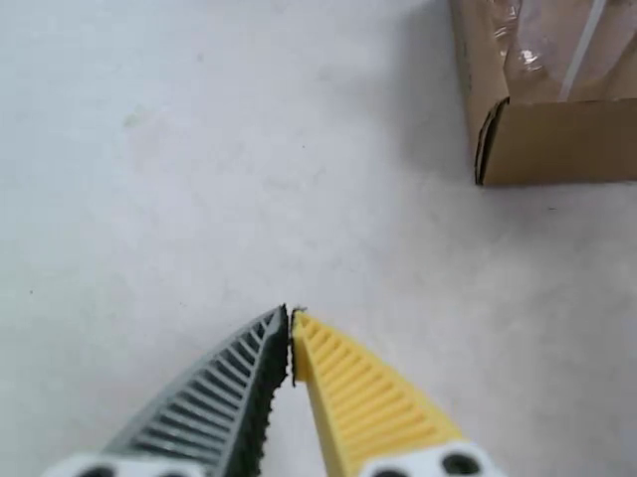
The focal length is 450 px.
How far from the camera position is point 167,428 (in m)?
0.087

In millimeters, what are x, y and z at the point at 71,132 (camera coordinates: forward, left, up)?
(283, 155, 67)

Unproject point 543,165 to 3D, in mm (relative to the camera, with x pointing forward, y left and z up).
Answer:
(195, -97, 32)

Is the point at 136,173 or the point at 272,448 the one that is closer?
the point at 272,448

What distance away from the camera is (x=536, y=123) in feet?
0.565

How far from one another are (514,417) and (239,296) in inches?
4.73

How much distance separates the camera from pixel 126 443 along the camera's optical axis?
0.083m

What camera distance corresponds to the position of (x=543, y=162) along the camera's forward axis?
19.3 cm

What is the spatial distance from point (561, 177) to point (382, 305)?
9.9 centimetres

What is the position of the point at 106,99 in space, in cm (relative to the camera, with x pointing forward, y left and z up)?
(29.4, 13.8, 9.1)

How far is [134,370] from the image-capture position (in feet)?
0.635

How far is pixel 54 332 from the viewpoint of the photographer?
210 mm

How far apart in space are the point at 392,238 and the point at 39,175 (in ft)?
0.695

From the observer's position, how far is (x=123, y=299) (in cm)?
21.3

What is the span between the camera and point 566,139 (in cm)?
17.9

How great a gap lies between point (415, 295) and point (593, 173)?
9.5 centimetres

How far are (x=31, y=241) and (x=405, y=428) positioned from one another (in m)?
0.231

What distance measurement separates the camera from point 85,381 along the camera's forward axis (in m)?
0.195

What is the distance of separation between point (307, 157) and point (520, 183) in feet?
0.347

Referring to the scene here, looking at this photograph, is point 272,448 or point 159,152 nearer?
point 272,448
